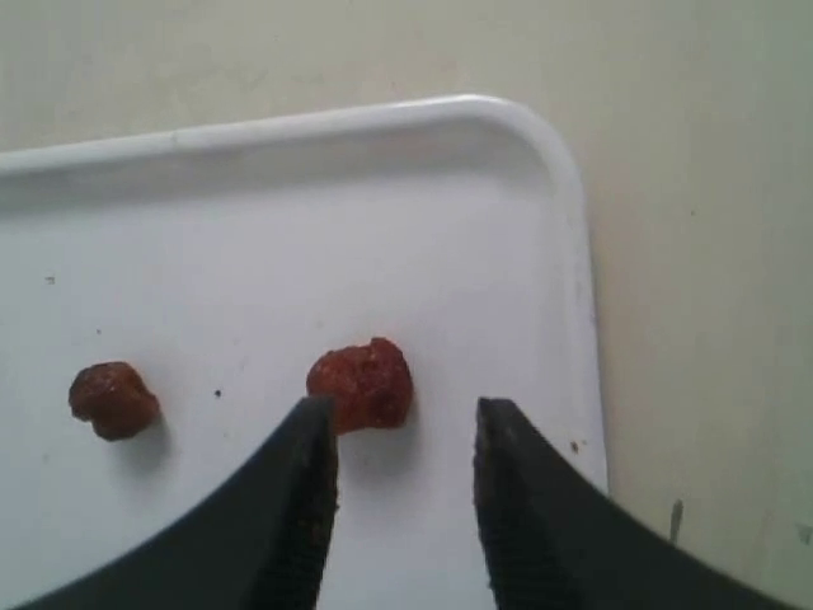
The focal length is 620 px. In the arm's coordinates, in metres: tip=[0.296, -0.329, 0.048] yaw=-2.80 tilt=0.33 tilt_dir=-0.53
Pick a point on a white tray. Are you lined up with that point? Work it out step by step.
White tray: at (210, 257)
Where the gripper would land: (456, 363)
Error right in the image: about -0.079 m
Error up in the image: about 0.029 m
Image right, in the arm's axes = (cos(yaw), sin(yaw)) = (cos(-2.80), sin(-2.80)) = (-0.942, -0.335)
Image up, in the arm's axes = (-sin(yaw), cos(yaw)) = (0.335, -0.942)
Move = error right * image right + error up * image up = -0.079 * (-0.942, -0.335) + 0.029 * (0.335, -0.942) = (0.084, -0.001) m
New position = tip + move = (0.296, -0.329) + (0.084, -0.001) = (0.380, -0.330) m
Distance to move = sqrt(0.084^2 + (-0.001)^2) = 0.084 m
Lined up (within 0.02 m)? 0.084 >= 0.02, so no
